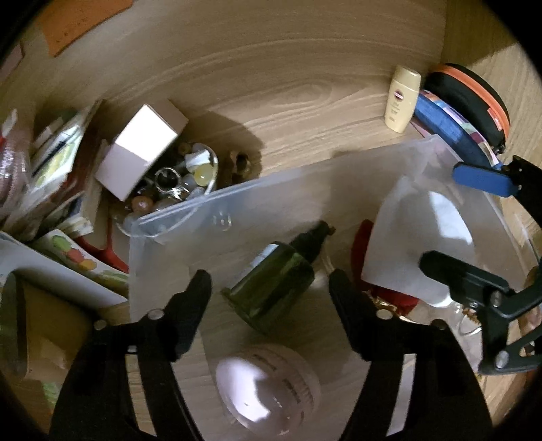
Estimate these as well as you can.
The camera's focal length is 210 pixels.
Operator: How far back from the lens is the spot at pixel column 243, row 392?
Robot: Looks like 3.1 in.
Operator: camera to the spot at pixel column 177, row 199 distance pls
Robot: That's 5.8 in.
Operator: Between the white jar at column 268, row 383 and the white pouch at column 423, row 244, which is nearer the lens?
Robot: Looks like the white jar.
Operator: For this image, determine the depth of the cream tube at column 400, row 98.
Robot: About 8.2 in.
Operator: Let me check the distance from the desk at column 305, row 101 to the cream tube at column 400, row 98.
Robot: About 5.5 in, straight-line.
